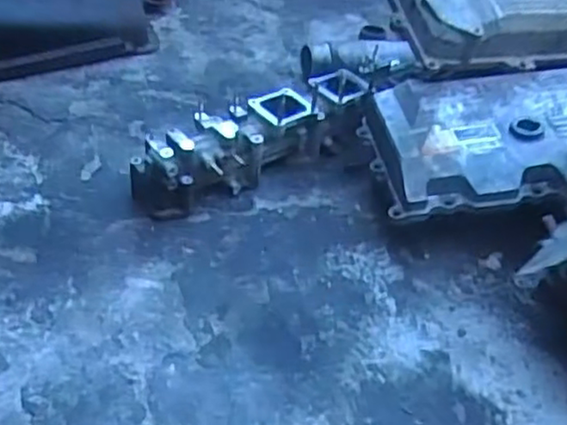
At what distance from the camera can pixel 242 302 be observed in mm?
1102

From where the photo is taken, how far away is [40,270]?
1.125 meters

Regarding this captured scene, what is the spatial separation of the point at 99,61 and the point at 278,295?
795 mm

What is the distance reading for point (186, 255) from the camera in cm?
116.9

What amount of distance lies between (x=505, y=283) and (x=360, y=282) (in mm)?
247

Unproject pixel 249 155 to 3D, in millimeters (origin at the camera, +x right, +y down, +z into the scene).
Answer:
(-62, -106, 1257)

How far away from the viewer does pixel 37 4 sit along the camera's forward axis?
5.059ft

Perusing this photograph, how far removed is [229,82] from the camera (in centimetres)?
156.8

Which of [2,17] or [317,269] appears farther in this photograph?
[2,17]

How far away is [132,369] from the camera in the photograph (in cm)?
99.2

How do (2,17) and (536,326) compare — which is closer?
(536,326)

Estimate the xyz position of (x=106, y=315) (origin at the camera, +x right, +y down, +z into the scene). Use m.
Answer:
(-0.280, 0.163, 1.064)

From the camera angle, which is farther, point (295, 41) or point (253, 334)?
point (295, 41)

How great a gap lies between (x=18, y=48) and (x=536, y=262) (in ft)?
3.970

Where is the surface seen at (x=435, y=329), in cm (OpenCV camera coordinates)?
(24.4, 18.7, 110.2)

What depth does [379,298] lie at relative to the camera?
113.5 cm

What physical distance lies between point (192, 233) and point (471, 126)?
51.6 centimetres

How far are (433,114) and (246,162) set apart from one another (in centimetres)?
34.2

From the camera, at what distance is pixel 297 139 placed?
131.0 centimetres

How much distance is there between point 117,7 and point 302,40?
0.464 m

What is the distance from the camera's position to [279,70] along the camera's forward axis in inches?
64.23

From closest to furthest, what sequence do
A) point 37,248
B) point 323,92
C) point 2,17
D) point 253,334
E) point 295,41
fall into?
1. point 253,334
2. point 37,248
3. point 323,92
4. point 2,17
5. point 295,41

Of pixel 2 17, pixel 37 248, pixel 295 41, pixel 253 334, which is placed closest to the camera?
pixel 253 334
